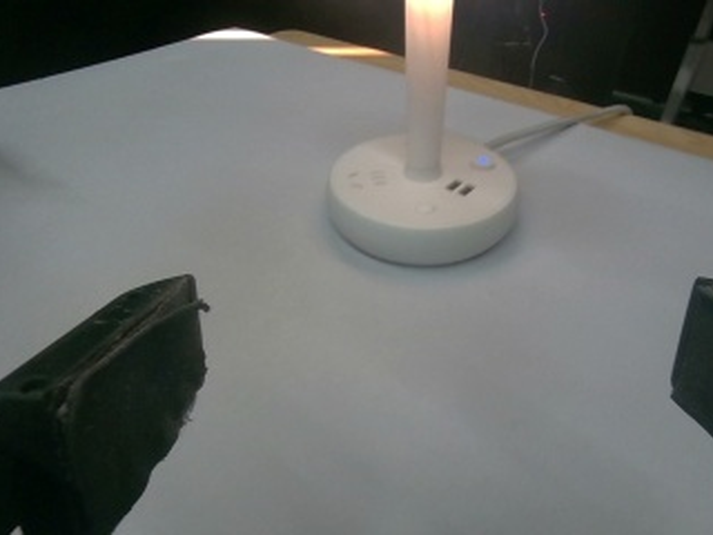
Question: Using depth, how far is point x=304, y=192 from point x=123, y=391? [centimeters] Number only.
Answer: 28.1

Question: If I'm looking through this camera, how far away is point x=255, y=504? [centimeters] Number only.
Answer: 18.0

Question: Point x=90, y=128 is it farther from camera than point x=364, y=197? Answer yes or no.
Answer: yes

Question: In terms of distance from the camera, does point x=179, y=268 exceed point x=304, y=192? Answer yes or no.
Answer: no

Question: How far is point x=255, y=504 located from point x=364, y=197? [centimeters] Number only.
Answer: 16.6

